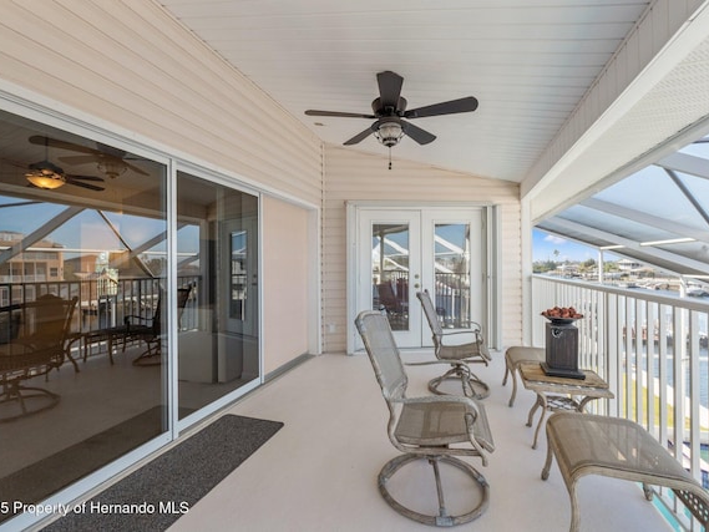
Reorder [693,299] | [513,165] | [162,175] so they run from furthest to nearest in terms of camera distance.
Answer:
[513,165]
[162,175]
[693,299]

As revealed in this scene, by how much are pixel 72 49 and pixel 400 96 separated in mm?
2201

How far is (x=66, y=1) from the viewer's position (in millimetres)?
1810

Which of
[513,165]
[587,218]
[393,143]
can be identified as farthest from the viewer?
[587,218]

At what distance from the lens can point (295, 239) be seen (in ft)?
15.1

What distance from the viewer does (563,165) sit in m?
3.46

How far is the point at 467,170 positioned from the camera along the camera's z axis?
484 centimetres

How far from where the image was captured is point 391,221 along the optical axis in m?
5.03

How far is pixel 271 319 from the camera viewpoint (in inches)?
155

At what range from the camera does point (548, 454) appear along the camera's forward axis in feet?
6.53

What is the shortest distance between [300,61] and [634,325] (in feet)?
10.8

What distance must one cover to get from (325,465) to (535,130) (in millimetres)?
3621

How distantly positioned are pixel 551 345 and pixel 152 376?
2944mm

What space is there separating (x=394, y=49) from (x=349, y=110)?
4.19ft

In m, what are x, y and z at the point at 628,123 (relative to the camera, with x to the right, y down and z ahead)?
(2.33, -1.21, 2.77)

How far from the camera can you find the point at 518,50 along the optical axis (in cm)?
229

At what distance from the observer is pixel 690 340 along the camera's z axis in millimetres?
1730

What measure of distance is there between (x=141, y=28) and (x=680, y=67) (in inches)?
134

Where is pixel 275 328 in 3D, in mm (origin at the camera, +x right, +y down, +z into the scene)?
(-947, 752, 4041)

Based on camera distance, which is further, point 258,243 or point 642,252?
point 642,252

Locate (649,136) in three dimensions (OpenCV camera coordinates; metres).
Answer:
(2.67, -1.17, 2.95)

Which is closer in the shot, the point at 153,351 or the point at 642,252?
the point at 153,351

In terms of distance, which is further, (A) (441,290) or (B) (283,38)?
(A) (441,290)
